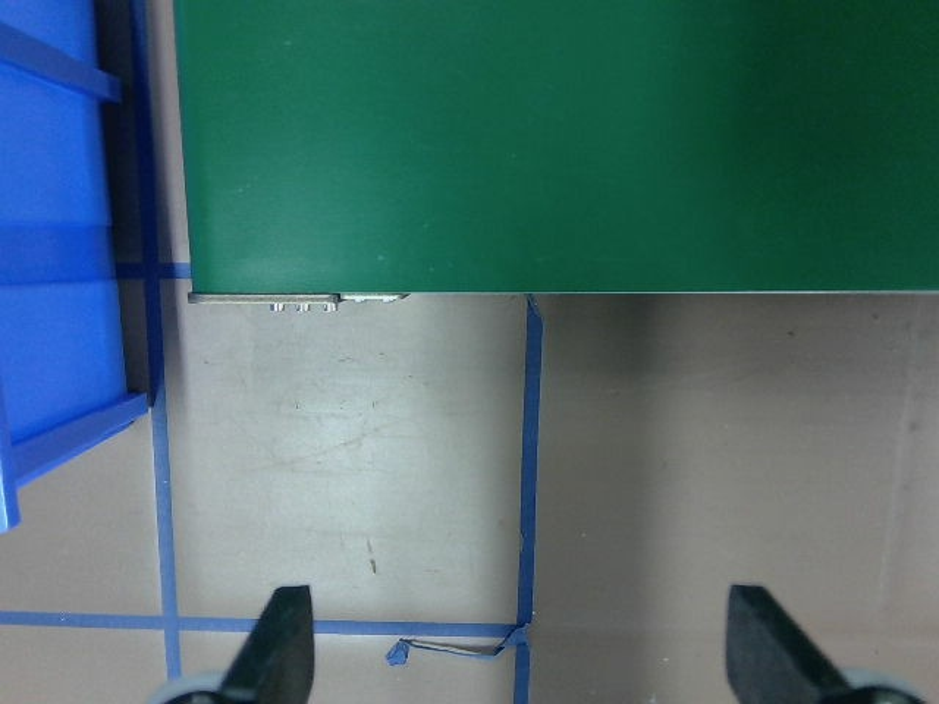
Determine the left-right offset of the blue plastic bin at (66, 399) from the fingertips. To line the gripper up with the blue plastic bin at (66, 399), it needs to move 0.233 m left.
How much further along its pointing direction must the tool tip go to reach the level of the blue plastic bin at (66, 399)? The along-axis distance from the fingertips to the blue plastic bin at (66, 399) works out to 0.206 m.
